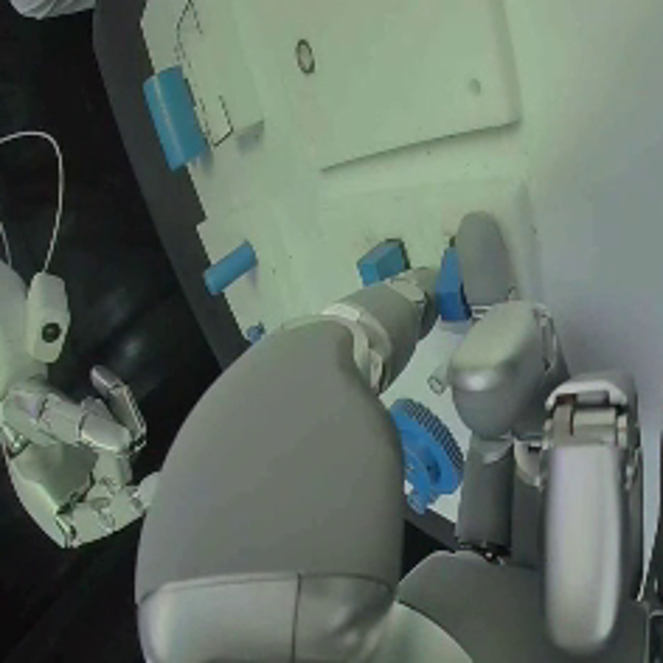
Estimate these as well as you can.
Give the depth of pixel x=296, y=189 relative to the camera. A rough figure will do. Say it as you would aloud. two hundred twenty-two millimetres
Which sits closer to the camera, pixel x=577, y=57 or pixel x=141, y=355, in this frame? pixel x=577, y=57
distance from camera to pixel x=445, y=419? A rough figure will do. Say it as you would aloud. two hundred eleven millimetres
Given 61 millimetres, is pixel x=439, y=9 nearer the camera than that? no
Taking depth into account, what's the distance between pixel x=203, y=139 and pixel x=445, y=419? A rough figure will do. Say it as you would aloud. two hundred forty-seven millimetres
